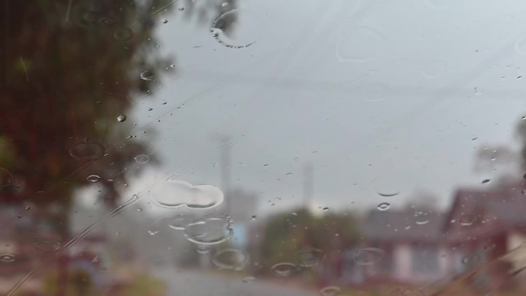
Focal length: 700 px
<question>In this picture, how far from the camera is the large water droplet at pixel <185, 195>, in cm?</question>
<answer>Maybe 16.6 centimetres.</answer>
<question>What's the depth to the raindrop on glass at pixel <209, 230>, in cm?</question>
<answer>About 16.4 centimetres from the camera.</answer>
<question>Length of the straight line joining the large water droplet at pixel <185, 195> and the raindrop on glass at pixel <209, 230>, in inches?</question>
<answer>Close to 0.4 inches.</answer>
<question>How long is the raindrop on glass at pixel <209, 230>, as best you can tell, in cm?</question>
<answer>Roughly 1.1 centimetres at its longest.</answer>
